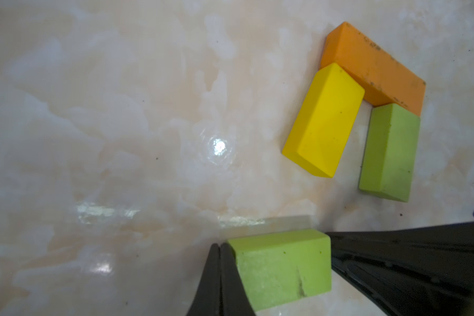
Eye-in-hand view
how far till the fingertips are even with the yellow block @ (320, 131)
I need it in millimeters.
35 mm
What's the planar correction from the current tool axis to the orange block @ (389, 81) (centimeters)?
11.7 cm to the right and 7.5 cm up
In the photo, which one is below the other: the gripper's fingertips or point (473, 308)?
point (473, 308)
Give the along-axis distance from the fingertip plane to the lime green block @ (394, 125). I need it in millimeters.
54 mm
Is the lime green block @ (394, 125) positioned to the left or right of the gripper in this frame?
right
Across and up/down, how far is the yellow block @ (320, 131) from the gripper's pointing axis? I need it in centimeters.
5.8 cm to the right and 5.3 cm up
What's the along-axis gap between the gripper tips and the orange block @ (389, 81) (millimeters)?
68 mm
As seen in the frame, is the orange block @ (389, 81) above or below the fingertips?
above
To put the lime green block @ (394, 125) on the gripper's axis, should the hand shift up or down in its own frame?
up
